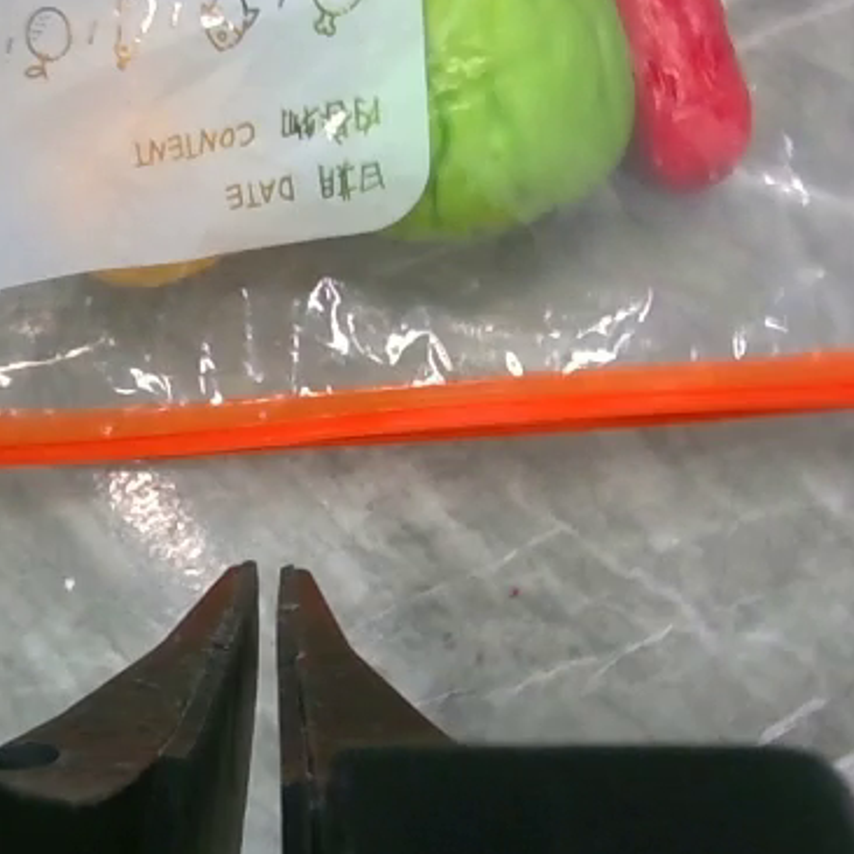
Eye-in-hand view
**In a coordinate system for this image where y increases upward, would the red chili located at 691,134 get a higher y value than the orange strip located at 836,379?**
Yes

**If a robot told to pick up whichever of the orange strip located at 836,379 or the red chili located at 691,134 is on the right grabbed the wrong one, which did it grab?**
The red chili

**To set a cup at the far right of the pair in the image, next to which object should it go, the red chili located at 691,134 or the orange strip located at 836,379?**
The orange strip

